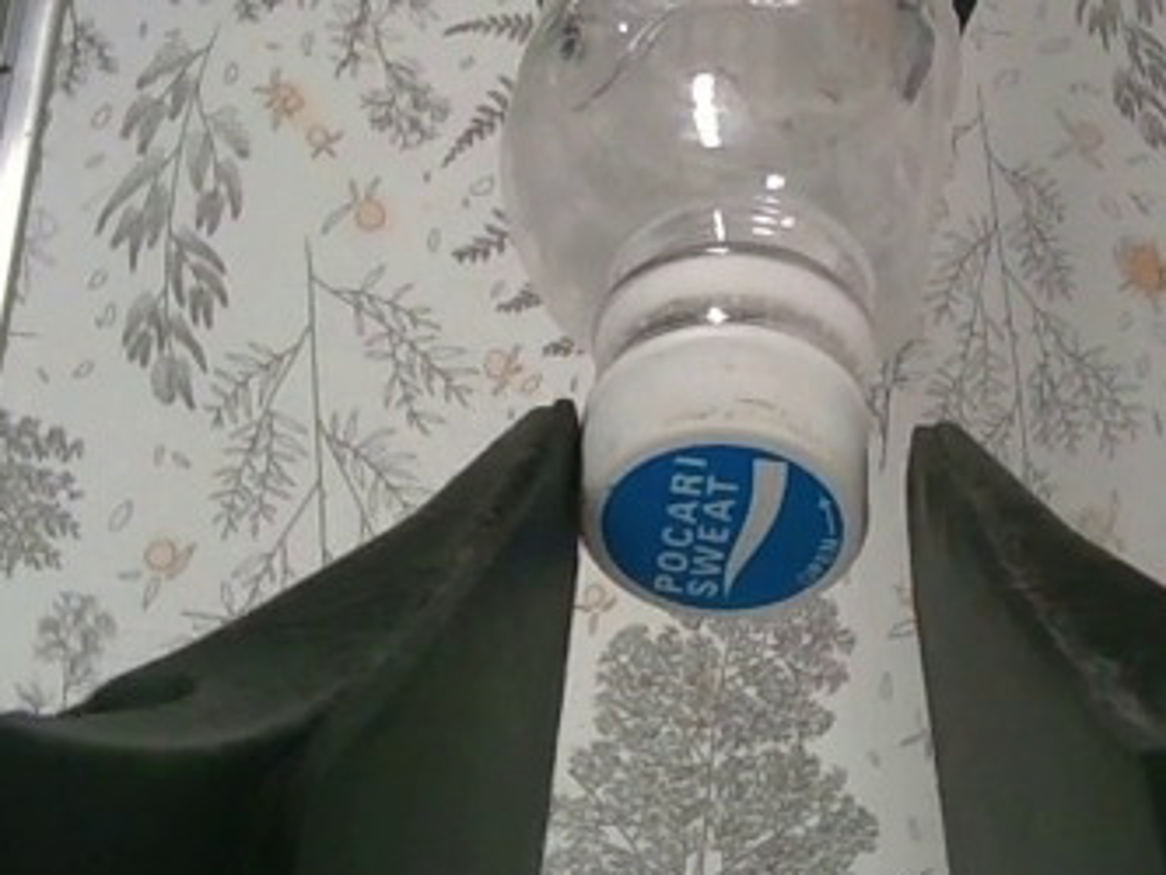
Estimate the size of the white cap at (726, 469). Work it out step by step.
True size ≈ 3.7 cm
Edge pixels: (726, 257), (726, 614)
Apparent size = 614 − 257 = 357 px
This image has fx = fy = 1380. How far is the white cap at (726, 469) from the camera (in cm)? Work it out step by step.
Distance from the camera = focal length × true size ÷ apparent size = 1380 × 3.7 ÷ 357 = 14.3 cm
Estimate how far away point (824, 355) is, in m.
0.142
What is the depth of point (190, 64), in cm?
39.3
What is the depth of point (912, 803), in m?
0.379
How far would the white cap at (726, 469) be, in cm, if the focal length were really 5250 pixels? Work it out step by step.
Distance from the camera = focal length × true size ÷ apparent size = 5250 × 3.7 ÷ 357 = 54.4 cm
